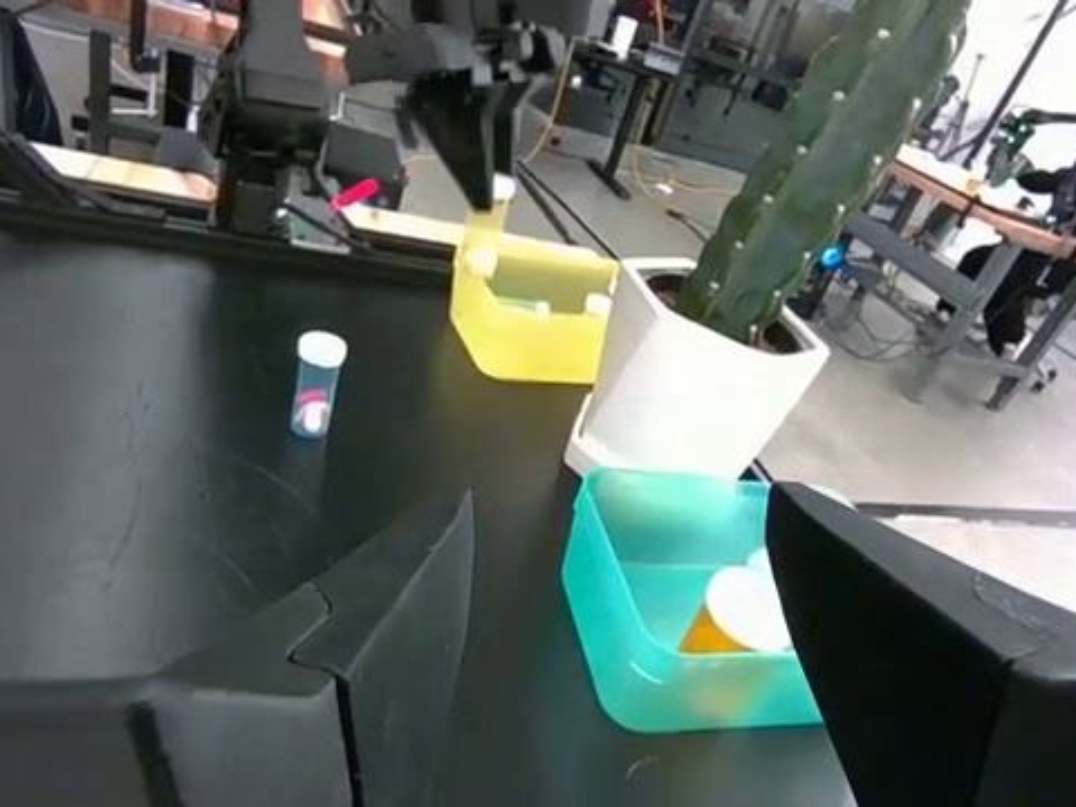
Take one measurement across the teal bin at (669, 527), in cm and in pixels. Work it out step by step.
Actual span ≈ 13.2 cm
Edges: (651, 474), (709, 728)
Span in the image = sqrt((709 - 651)^2 + (728 - 474)^2) = 261 px
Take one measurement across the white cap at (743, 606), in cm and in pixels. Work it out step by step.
Actual span ≈ 4.0 cm
Edges: (733, 568), (756, 650)
Span in the image = sqrt((756 - 733)^2 + (650 - 568)^2) = 85 px
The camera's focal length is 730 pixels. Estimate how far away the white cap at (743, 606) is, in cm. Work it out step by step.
Depth = focal length * actual span / span in the image = 730 * 4.0 / 85 = 34.4 cm
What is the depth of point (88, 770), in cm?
3.6
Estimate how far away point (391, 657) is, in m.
0.068
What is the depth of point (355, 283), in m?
0.621
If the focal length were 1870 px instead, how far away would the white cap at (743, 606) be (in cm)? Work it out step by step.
Depth = focal length * actual span / span in the image = 1870 * 4.0 / 85 = 88.0 cm
